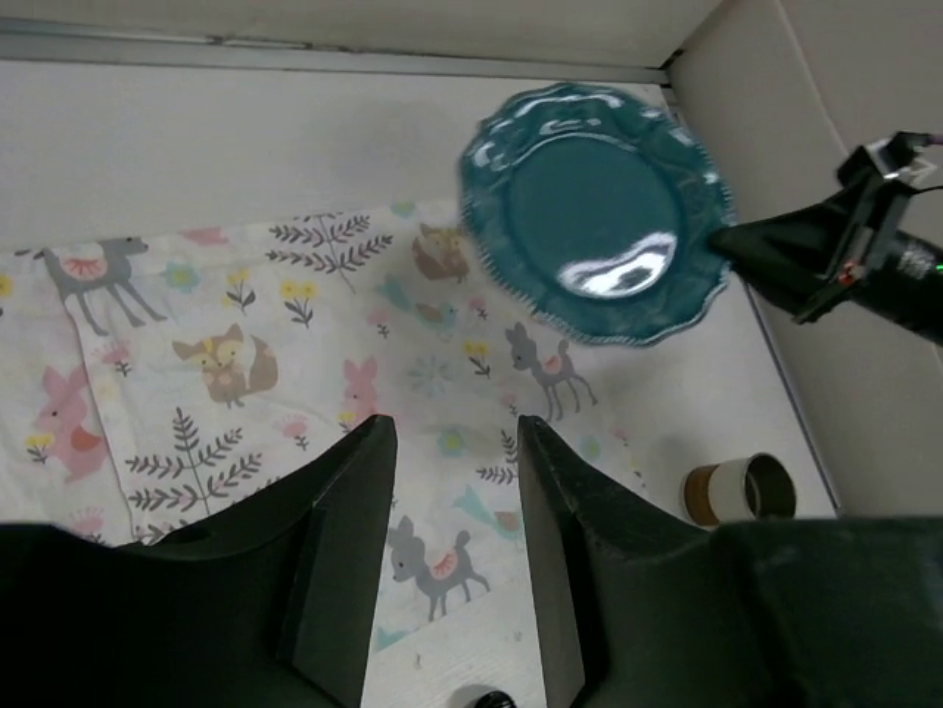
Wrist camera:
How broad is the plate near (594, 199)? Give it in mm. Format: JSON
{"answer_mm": 197}

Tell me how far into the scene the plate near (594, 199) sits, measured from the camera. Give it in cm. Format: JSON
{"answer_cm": 40.5}

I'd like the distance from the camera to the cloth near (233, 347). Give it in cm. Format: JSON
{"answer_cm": 43.1}

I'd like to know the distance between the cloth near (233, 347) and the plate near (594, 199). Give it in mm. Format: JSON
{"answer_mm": 286}

